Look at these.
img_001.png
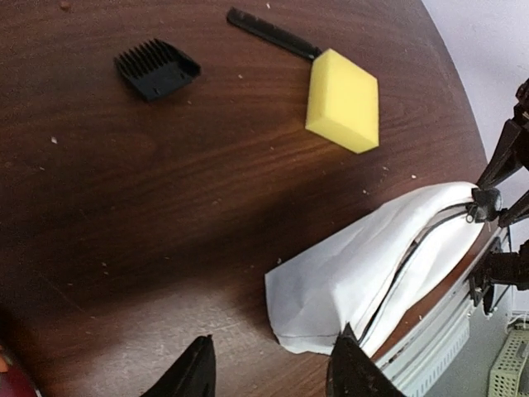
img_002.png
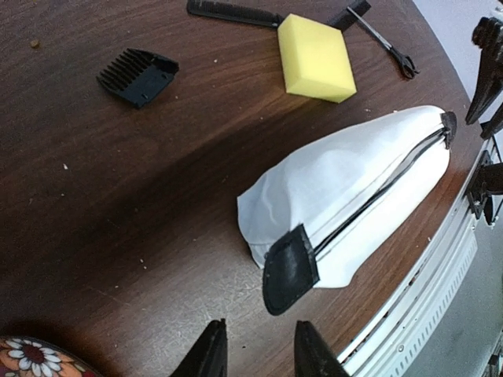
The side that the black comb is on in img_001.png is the left.
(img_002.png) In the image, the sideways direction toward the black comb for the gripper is left.
